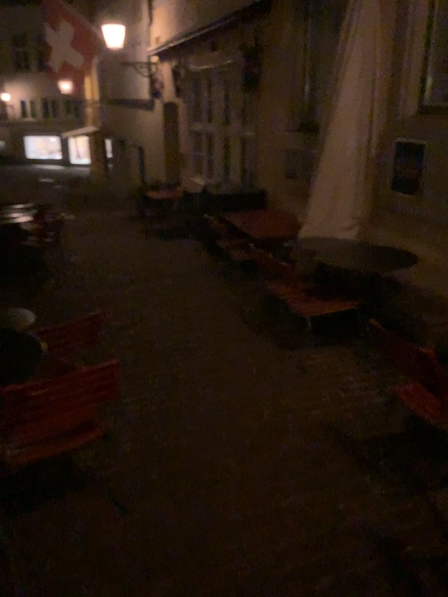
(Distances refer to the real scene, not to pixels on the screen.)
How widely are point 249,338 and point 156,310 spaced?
1.17 m

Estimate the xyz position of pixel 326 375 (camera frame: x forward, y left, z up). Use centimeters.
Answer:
(342, -70, -57)

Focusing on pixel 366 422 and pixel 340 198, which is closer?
pixel 366 422

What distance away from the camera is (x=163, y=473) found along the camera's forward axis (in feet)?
8.07

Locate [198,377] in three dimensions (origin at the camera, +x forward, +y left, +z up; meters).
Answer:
(3.49, 0.17, -0.60)

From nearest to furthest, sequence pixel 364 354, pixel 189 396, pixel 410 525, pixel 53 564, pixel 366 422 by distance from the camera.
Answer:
pixel 53 564 < pixel 410 525 < pixel 366 422 < pixel 189 396 < pixel 364 354

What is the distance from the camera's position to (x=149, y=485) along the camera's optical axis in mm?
2371

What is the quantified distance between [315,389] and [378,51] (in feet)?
9.29

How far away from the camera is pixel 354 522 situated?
2.06m

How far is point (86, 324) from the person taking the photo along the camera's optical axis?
8.05ft

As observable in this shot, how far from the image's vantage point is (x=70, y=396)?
1.90 m

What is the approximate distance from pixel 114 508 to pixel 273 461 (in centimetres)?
79

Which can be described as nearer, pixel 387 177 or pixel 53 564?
pixel 53 564

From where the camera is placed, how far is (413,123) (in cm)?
381

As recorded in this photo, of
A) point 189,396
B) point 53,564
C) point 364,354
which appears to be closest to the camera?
point 53,564

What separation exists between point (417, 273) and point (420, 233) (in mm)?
364

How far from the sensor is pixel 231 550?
197 cm

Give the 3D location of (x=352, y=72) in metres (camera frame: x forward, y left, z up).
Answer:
(4.18, -1.07, 1.82)

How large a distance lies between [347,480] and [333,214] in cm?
266

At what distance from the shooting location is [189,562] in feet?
6.30

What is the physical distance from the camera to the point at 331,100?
4.27 m

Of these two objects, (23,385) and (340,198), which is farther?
(340,198)

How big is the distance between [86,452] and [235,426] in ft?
2.70
